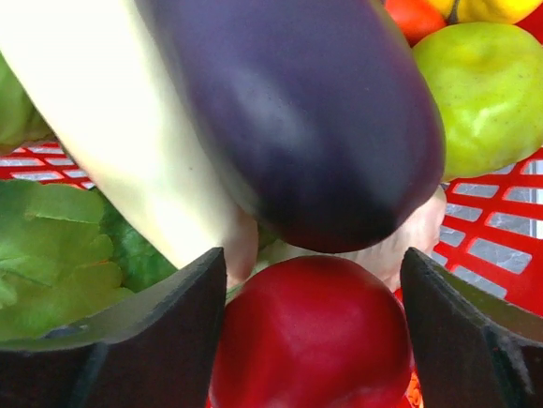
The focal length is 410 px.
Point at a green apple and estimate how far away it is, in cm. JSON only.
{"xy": [484, 65], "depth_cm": 16.8}
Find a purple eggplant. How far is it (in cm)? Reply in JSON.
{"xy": [299, 82], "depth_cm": 10.2}
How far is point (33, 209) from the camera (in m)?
0.132
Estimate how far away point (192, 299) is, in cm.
10.6
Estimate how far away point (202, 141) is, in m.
0.122
